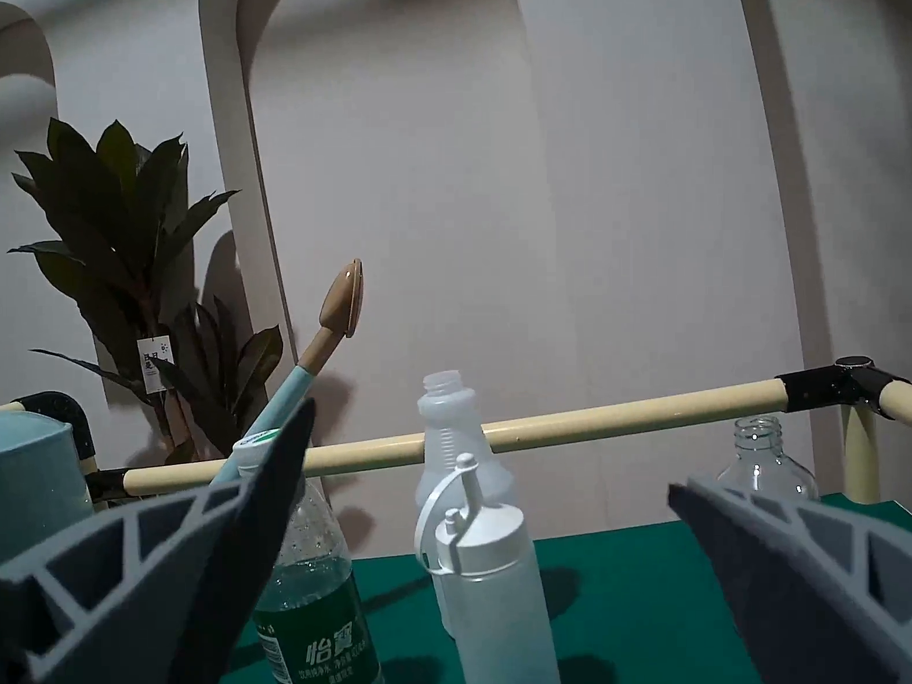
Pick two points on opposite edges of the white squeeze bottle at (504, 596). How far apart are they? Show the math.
Physical size ≈ 4.9 cm
Edges: (449, 616), (541, 584)
Apparent size = √((541 − 449)² + (616 − 584)²) = 97 px
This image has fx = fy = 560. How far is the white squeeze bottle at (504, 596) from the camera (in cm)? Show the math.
Depth = focal length × physical size / apparent size = 560 × 4.9 / 97 = 28.3 cm
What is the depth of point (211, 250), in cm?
138.3
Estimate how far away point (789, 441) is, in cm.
128.3
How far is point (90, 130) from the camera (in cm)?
139.0
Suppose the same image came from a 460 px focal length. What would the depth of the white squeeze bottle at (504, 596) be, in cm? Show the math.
Depth = focal length × physical size / apparent size = 460 × 4.9 / 97 = 23.2 cm
